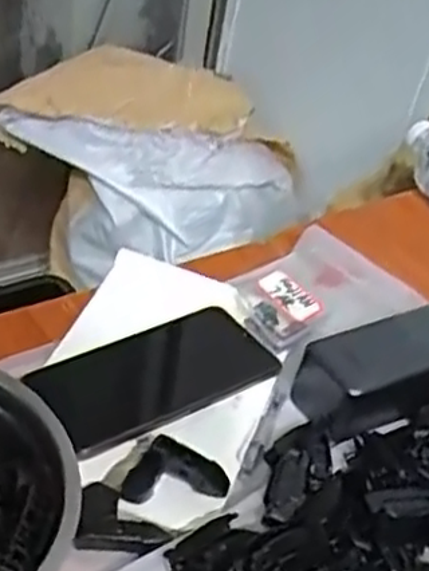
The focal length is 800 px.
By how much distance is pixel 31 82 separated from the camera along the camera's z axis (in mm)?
1119

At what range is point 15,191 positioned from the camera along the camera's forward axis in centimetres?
143.6

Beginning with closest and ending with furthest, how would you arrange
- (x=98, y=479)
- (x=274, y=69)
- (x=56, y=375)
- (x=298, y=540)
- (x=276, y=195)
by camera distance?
(x=298, y=540), (x=98, y=479), (x=56, y=375), (x=276, y=195), (x=274, y=69)

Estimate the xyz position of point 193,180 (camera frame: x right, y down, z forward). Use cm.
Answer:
(-3.2, -14.6, 118.7)

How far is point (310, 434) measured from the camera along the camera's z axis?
19.49 inches

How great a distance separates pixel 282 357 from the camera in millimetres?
573

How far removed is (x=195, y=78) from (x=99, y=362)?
29.91 inches

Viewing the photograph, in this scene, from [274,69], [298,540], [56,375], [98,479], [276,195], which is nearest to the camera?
[298,540]

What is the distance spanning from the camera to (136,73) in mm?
1184

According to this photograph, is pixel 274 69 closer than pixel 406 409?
No

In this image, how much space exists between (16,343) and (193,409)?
13.9cm

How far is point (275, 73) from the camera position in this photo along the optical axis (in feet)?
4.664

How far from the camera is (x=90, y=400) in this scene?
0.510 metres

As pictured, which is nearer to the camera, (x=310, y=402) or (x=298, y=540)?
(x=298, y=540)

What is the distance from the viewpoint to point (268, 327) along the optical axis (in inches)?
22.92

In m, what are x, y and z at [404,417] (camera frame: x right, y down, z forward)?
(0.125, 0.088, 0.540)

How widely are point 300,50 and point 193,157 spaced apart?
0.376 meters

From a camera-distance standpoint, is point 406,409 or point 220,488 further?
point 406,409

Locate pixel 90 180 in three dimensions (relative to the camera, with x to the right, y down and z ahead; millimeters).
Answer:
(-178, -147, 1170)

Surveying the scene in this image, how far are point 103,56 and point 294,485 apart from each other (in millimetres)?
860

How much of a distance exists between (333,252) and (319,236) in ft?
0.053

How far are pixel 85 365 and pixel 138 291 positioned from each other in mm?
81

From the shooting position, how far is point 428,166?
2.531ft
